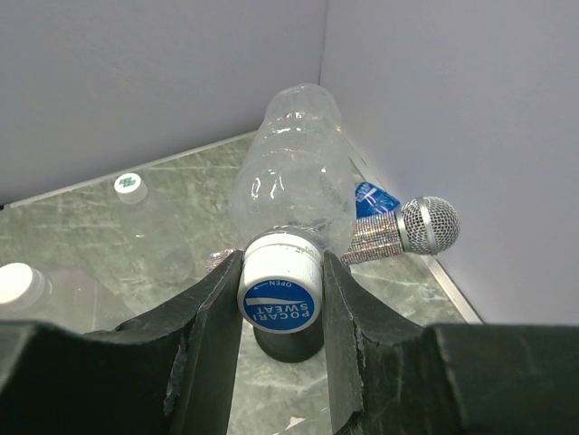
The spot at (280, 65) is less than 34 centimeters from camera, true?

No

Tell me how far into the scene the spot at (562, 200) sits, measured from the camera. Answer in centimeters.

36.7 centimeters

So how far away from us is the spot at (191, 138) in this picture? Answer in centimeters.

72.5 centimeters

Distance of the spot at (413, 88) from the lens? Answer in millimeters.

513 millimeters

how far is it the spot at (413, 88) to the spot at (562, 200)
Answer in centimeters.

24.7 centimeters

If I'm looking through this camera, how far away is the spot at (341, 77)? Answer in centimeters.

68.3 centimeters

